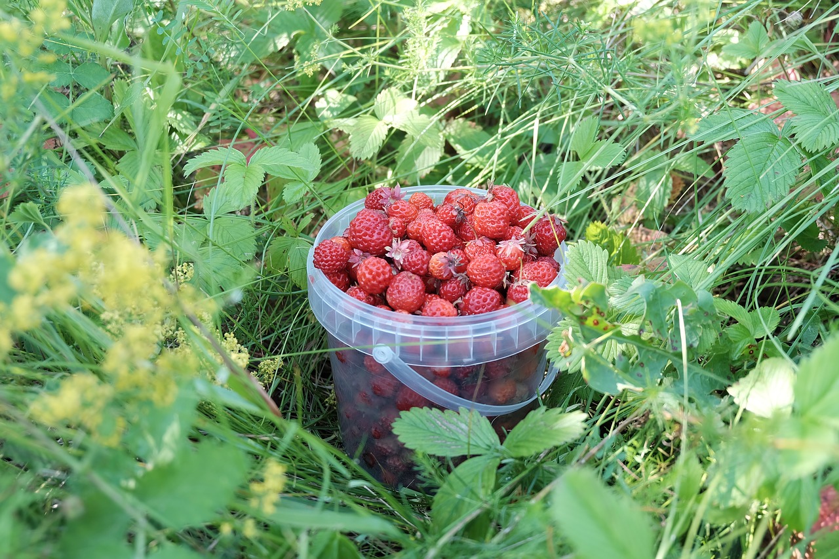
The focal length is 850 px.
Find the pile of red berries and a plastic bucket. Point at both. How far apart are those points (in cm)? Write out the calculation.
Pile of red berries: pixel (442, 251), depth ≈ 44.4 cm
Plastic bucket: pixel (425, 359), depth ≈ 41.8 cm
Offset across the image ≈ 5.5 cm
Depth offset = 44.4 - 41.8 = 2.6 cm
Straight-line distance = sqrt(offset across the image^2 + depth offset^2) = sqrt(5.5^2 + 2.6^2) = 6.1 cm
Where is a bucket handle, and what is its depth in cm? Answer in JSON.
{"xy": [445, 395], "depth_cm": 42.8}
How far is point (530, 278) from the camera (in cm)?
43.6
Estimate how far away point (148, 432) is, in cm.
29.7
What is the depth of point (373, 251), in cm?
45.0
